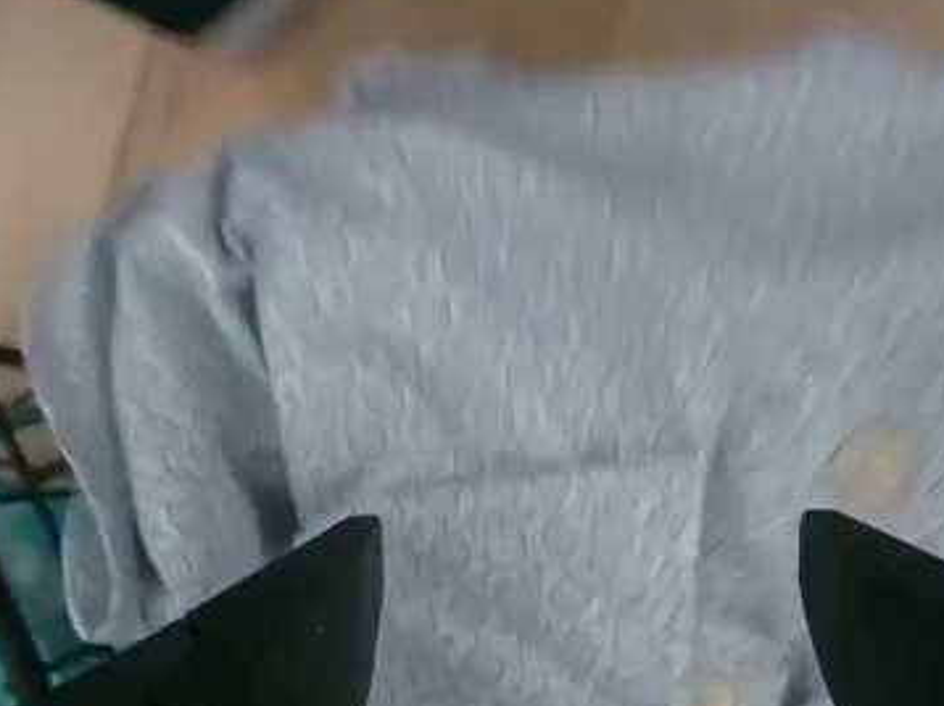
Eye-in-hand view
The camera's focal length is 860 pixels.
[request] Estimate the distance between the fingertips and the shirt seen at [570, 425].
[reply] 44 millimetres
